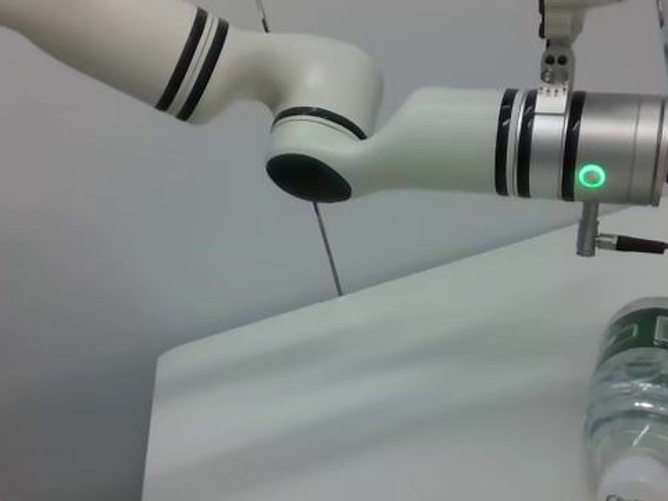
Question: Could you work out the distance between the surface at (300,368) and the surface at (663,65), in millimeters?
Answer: About 521 millimeters.

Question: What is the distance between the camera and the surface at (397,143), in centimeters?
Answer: About 45.6 centimeters.

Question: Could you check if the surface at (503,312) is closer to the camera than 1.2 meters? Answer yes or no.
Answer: Yes.

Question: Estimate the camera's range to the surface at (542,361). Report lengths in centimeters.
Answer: About 57.6 centimeters.

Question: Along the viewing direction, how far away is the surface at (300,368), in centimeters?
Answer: About 69.6 centimeters.

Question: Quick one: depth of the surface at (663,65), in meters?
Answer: About 0.898 meters.

